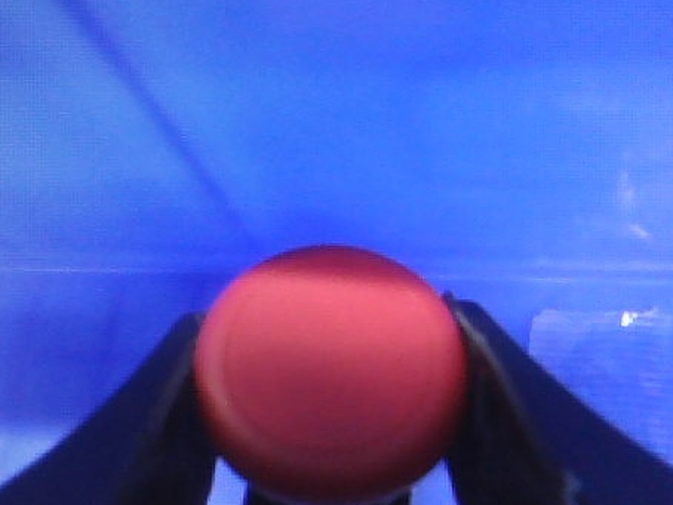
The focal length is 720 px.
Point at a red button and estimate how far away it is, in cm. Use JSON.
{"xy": [331, 351], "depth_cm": 9.0}
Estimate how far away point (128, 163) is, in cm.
12.9
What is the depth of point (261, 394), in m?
0.09
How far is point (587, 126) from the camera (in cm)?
10.6
